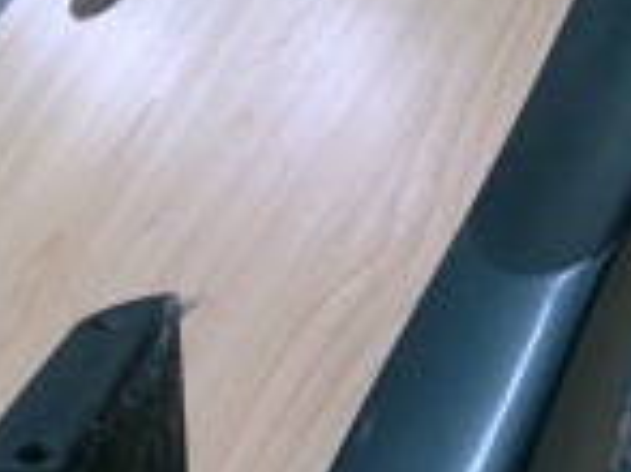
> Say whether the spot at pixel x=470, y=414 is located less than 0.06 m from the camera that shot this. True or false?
False.
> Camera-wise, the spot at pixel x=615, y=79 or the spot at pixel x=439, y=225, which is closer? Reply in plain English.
Comparing the spot at pixel x=615, y=79 and the spot at pixel x=439, y=225, the smaller distance from the camera belongs to the spot at pixel x=615, y=79.
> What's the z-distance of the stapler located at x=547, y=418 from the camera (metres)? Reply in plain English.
The image puts the stapler located at x=547, y=418 at a depth of 0.135 m.
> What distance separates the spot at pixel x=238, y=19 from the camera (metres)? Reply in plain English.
From the viewpoint of this photo, the spot at pixel x=238, y=19 is 0.413 m away.
